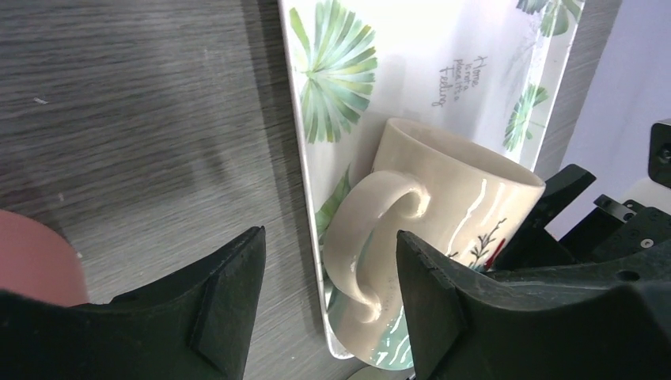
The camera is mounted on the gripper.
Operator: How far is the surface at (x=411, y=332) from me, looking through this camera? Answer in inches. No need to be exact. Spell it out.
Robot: five inches
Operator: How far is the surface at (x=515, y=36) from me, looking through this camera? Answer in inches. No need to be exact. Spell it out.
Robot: eleven inches
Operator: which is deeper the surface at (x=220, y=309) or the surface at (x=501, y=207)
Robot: the surface at (x=501, y=207)
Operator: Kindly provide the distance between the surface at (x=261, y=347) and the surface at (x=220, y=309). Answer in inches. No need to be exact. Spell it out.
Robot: seven inches
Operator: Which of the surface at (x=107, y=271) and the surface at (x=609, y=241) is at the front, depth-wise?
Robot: the surface at (x=107, y=271)
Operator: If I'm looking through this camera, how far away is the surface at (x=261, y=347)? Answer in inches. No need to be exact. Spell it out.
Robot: ten inches
